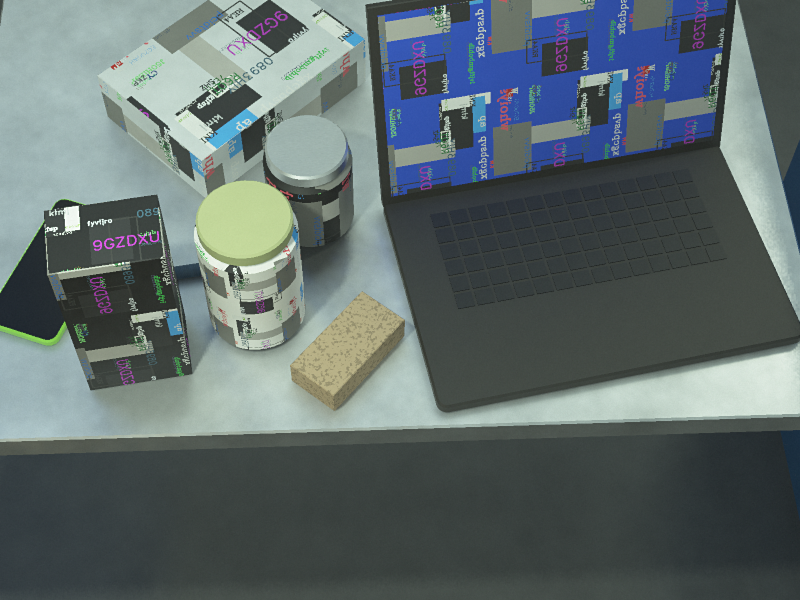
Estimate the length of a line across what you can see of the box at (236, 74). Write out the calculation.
Actual size ≈ 23.0 cm
Opposite edges: (143, 145), (322, 9)
Size in pixels = √((322 − 143)² + (145 − 9)²) = 225 px
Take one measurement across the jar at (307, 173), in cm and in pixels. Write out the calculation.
Actual size ≈ 12.6 cm
Opposite edges: (306, 115), (310, 246)
Size in pixels = √((310 − 306)² + (246 − 115)²) = 131 px
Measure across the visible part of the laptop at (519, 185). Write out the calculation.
Actual size ≈ 34.6 cm
Opposite edges: (384, 212), (719, 146)
Size in pixels = √((719 − 384)² + (212 − 146)²) = 341 px
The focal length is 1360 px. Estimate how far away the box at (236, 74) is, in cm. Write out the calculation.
Depth = focal length × actual size / size in pixels = 1360 × 23.0 / 225 = 139.0 cm
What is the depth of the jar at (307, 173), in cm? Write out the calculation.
Depth = focal length × actual size / size in pixels = 1360 × 12.6 / 131 = 130.8 cm
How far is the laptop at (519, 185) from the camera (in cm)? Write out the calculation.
Depth = focal length × actual size / size in pixels = 1360 × 34.6 / 341 = 138.0 cm
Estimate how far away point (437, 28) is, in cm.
121.1
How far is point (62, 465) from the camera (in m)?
1.856
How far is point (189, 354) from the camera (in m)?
1.227
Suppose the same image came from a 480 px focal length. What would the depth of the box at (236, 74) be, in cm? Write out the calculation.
Depth = focal length × actual size / size in pixels = 480 × 23.0 / 225 = 49.1 cm
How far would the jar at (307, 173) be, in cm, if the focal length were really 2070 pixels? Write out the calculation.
Depth = focal length × actual size / size in pixels = 2070 × 12.6 / 131 = 199.1 cm
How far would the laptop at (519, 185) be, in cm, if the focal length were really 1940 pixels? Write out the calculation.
Depth = focal length × actual size / size in pixels = 1940 × 34.6 / 341 = 196.8 cm
